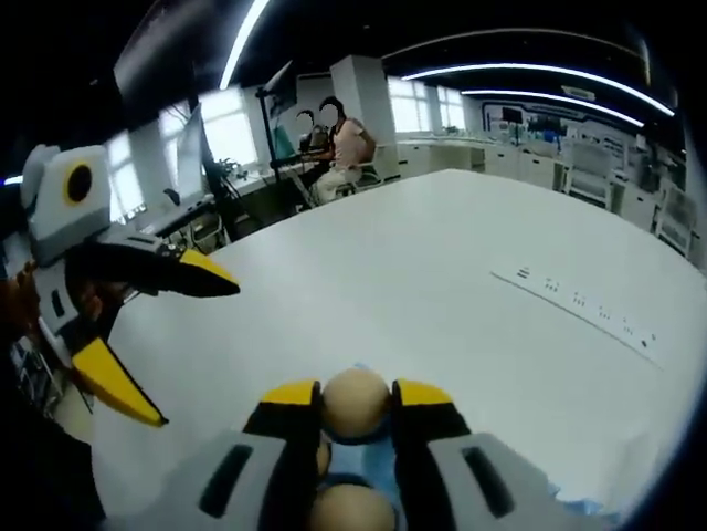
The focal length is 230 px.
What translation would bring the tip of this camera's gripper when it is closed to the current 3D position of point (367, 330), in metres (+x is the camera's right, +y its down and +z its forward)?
(-0.001, -0.002, 0.087)

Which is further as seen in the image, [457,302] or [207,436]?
[457,302]

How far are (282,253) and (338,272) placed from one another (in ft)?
0.44

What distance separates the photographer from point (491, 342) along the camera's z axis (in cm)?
17.3

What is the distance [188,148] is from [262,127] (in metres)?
4.01

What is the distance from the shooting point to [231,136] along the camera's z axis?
3.14 m

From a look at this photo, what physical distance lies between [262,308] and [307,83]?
16.539 ft

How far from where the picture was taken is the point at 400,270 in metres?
0.29

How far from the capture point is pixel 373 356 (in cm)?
18.8

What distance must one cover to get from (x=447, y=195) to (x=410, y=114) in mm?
5494

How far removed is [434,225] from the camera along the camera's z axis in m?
0.39

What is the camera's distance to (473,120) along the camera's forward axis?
5193 millimetres

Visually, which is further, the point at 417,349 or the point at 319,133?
the point at 319,133

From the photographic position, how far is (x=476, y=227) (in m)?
0.35

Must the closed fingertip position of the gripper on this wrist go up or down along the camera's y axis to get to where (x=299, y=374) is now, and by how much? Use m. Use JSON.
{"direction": "down", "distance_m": 0.031}

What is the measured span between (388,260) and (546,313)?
0.21m

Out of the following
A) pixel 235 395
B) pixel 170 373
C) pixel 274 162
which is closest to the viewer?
pixel 235 395

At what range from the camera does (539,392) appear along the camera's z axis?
119mm

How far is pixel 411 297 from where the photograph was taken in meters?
0.24

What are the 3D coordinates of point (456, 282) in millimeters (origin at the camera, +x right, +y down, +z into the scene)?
(115, 10, 249)

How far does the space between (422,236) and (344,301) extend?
0.589ft

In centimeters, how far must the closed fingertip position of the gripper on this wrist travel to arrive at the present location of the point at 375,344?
7.2

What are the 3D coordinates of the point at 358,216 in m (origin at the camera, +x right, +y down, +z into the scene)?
(0.004, -0.120, 0.473)

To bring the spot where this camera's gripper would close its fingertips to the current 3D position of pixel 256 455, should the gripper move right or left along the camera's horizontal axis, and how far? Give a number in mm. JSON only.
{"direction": "left", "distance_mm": 39}

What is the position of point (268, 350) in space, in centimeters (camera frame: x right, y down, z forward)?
(-8.6, 7.5, 21.0)

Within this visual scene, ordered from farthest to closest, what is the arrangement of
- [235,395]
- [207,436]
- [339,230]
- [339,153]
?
[339,153] → [339,230] → [235,395] → [207,436]

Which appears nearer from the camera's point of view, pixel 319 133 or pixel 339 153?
pixel 339 153
